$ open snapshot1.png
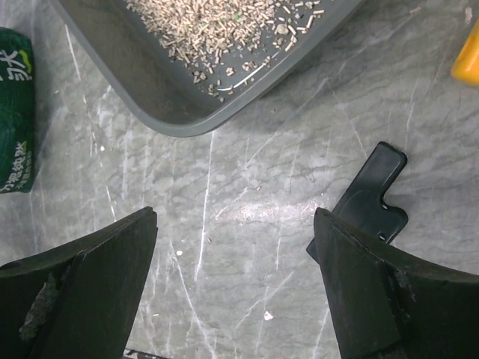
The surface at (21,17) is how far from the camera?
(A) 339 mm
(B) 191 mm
(A) 339 mm
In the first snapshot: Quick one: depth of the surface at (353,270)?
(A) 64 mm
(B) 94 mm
(B) 94 mm
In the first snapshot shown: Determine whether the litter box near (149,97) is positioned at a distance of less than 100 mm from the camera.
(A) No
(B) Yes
(A) No
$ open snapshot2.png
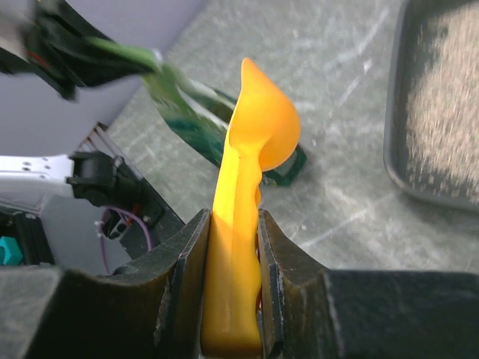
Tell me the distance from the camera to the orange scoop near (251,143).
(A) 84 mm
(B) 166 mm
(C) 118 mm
(B) 166 mm
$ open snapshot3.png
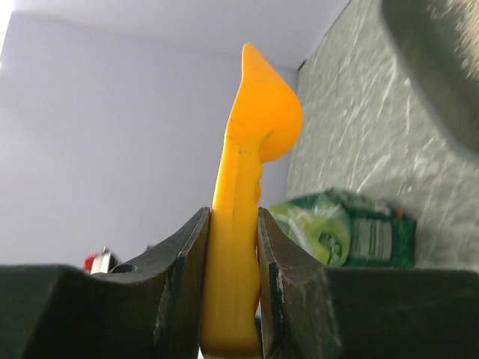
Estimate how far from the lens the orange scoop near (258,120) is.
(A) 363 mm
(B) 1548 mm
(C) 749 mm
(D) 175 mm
(D) 175 mm
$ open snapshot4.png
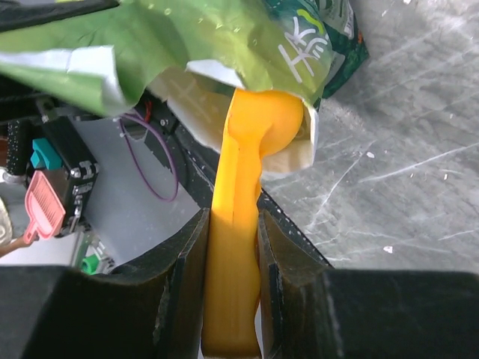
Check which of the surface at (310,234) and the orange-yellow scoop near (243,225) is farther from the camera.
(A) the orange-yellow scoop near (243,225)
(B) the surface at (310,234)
(B) the surface at (310,234)
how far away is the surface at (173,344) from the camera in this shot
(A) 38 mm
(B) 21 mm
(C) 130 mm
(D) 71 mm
(D) 71 mm
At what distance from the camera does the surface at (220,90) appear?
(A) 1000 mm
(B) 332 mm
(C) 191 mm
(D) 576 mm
(C) 191 mm
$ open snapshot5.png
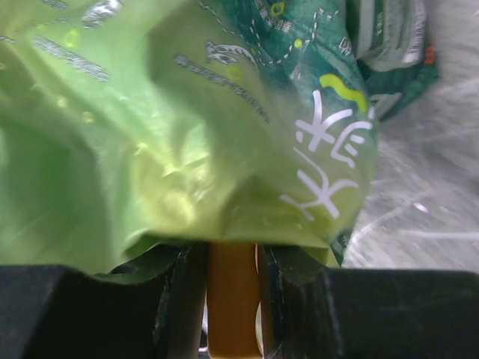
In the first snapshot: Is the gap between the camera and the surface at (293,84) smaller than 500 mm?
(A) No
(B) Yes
(B) Yes
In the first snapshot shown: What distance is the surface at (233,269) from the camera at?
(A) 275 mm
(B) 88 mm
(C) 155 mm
(A) 275 mm
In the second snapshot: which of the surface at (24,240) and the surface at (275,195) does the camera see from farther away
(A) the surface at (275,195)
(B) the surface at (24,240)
(B) the surface at (24,240)
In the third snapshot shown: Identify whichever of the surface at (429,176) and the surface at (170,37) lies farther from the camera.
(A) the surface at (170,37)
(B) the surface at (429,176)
(A) the surface at (170,37)
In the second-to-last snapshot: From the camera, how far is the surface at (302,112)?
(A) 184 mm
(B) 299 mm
(A) 184 mm
